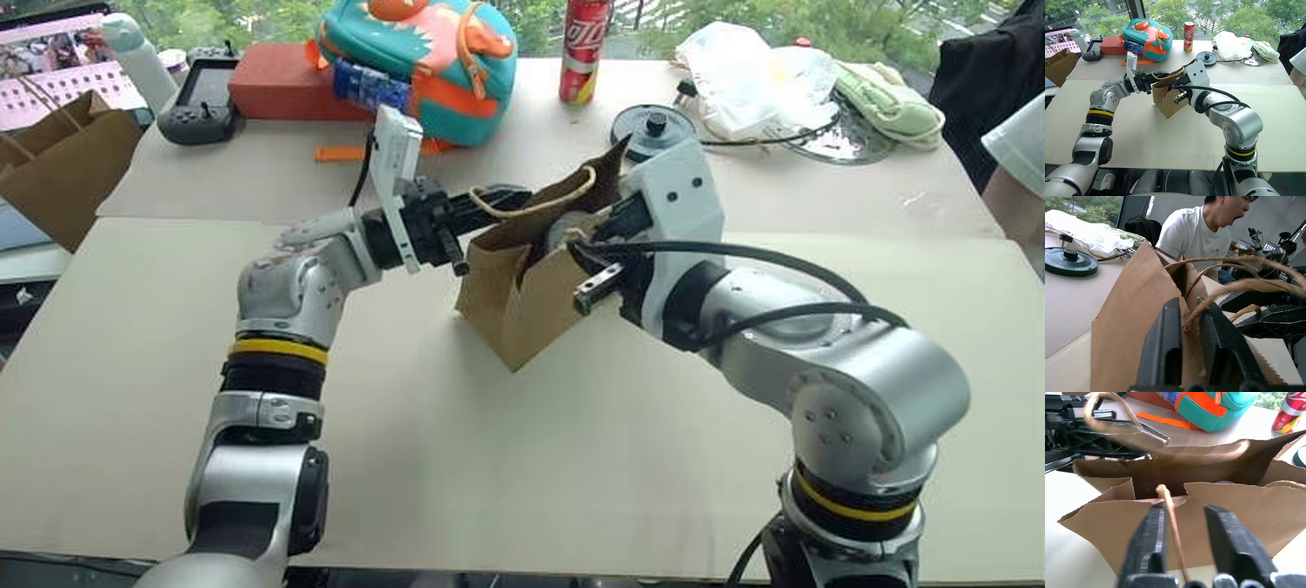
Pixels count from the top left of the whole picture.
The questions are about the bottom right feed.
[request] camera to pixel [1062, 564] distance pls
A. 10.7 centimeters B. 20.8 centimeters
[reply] B. 20.8 centimeters
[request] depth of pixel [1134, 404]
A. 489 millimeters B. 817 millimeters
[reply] A. 489 millimeters
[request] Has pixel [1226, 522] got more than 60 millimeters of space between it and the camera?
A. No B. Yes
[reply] B. Yes
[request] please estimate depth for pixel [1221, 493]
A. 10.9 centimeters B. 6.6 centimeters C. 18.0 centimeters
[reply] A. 10.9 centimeters
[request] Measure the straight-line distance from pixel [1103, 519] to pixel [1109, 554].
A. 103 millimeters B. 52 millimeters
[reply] B. 52 millimeters
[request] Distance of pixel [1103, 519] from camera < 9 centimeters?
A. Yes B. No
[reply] B. No
